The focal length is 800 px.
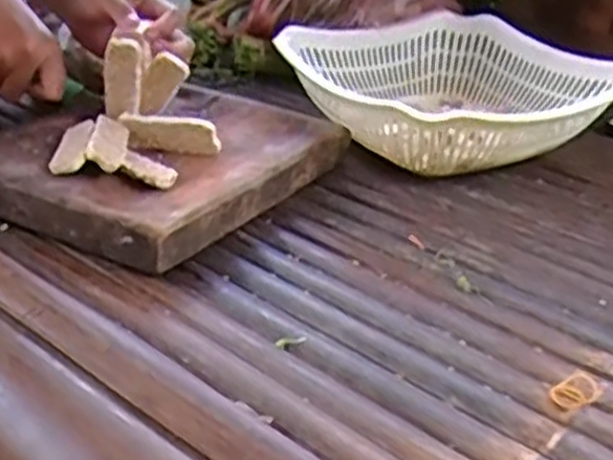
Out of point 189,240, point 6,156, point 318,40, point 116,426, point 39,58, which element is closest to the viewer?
point 116,426

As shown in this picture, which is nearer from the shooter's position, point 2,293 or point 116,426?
point 116,426

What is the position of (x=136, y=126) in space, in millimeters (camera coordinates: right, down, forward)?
(-144, -88, 681)

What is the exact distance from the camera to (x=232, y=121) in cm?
75.9

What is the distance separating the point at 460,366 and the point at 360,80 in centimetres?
46.7

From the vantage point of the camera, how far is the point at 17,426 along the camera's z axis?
418 millimetres

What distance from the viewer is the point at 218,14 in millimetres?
1034

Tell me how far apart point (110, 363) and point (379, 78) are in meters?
0.559

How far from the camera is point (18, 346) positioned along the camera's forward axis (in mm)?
458

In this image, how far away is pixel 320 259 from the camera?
23.71 inches

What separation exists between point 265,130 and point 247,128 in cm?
1.7

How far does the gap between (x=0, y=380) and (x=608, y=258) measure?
461 millimetres

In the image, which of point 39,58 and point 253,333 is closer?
point 253,333

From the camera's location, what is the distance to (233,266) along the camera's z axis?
0.575 metres

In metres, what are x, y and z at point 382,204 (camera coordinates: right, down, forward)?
(0.066, -0.022, 0.702)

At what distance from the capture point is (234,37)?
99.4 cm

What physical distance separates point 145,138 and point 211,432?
1.151 ft

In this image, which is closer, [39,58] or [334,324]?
[334,324]

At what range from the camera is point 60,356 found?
454 mm

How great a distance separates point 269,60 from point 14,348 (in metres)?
0.610

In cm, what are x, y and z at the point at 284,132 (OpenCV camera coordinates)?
(-2.0, -8.9, 73.5)

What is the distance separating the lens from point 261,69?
99.2cm

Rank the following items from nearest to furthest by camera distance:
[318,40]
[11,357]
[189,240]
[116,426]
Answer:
1. [116,426]
2. [11,357]
3. [189,240]
4. [318,40]
